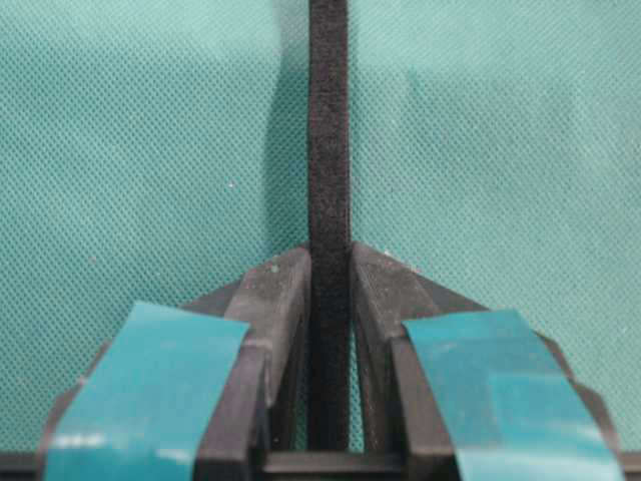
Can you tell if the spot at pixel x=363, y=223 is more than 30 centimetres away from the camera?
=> No.
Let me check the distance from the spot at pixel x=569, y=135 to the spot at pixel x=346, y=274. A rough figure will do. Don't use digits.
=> Six centimetres.
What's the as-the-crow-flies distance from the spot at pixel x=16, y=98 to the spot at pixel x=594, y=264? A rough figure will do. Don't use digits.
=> Thirteen centimetres.
